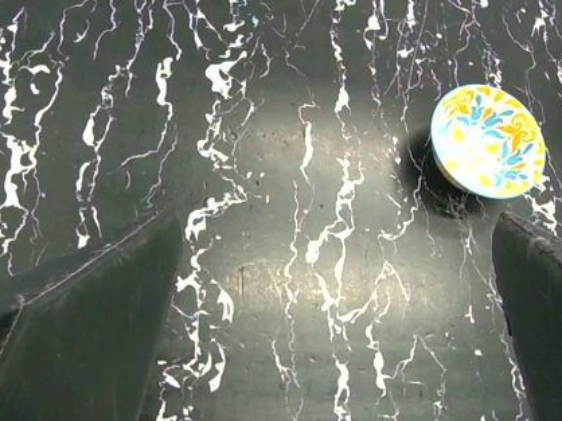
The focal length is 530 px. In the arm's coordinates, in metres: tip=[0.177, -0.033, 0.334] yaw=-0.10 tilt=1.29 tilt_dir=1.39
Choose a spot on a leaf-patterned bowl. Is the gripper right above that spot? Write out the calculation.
Leaf-patterned bowl: at (487, 139)
Where the gripper would land: (233, 324)
Offset right in the picture ≈ 0.246 m
Offset up in the picture ≈ 0.194 m
Picture right, in the arm's axes = (cos(yaw), sin(yaw)) = (cos(-0.10), sin(-0.10)) = (0.995, -0.100)
Picture up, in the arm's axes = (-sin(yaw), cos(yaw)) = (0.100, 0.995)
Move = offset right · picture right + offset up · picture up = 0.246 · (0.995, -0.100) + 0.194 · (0.100, 0.995) = (0.264, 0.168) m
Target = tip + move = (0.177, -0.033) + (0.264, 0.168) = (0.441, 0.135) m
Length of the move = √(0.264² + 0.168²) = 0.313 m
Lined up (within 0.02 m)? 0.313 ≥ 0.02, so no
